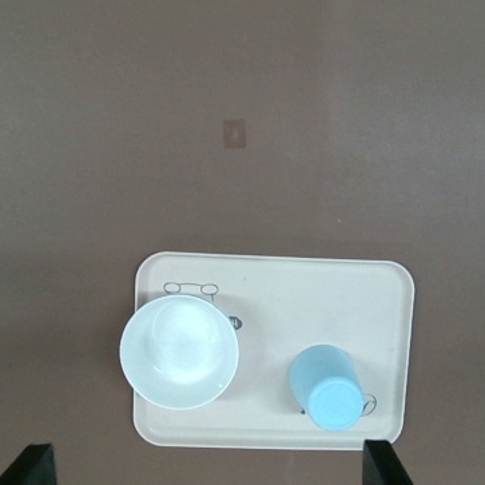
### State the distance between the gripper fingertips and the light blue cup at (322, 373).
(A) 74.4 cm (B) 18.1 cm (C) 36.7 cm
C

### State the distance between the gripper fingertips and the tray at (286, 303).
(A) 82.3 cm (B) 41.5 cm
B

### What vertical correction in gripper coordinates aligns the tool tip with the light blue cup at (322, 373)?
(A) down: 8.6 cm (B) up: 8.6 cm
A

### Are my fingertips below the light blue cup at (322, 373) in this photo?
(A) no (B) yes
B

